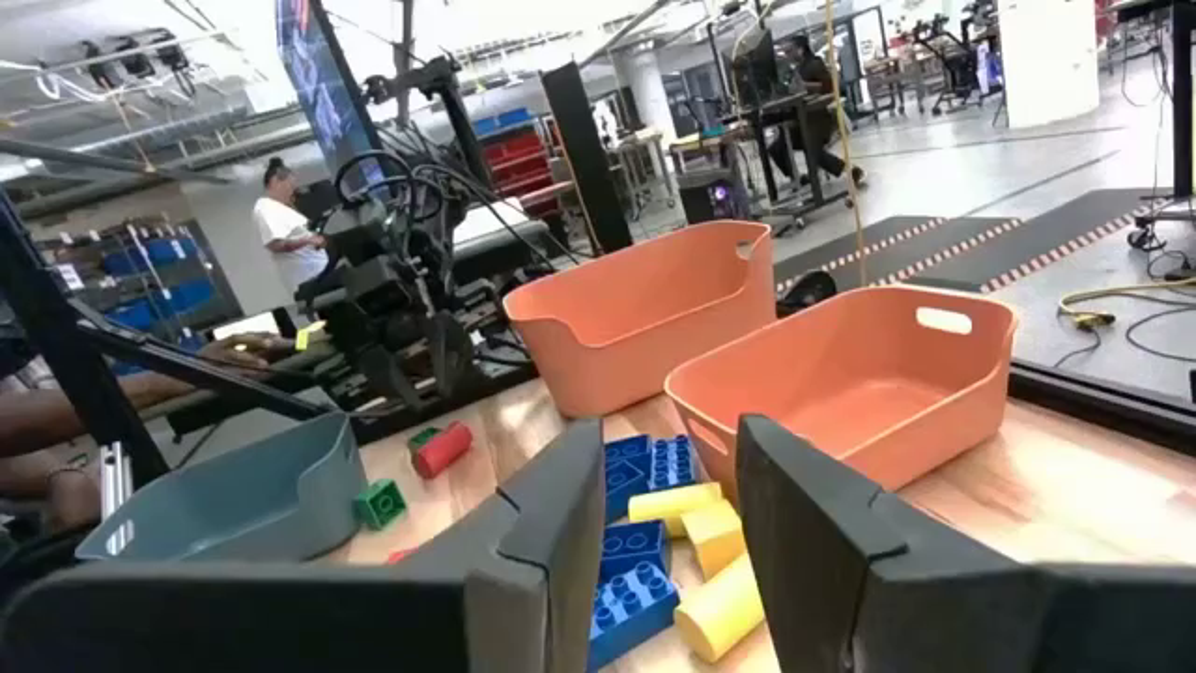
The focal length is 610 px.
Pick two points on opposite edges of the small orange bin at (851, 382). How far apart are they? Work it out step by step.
Physical span ≈ 20.6 cm
Opposite edges: (702, 463), (1016, 326)
Span in the image = sqrt((1016 - 702)^2 + (463 - 326)^2) = 343 px
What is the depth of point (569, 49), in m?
4.508
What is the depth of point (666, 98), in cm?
460.0
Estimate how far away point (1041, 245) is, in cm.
255.4
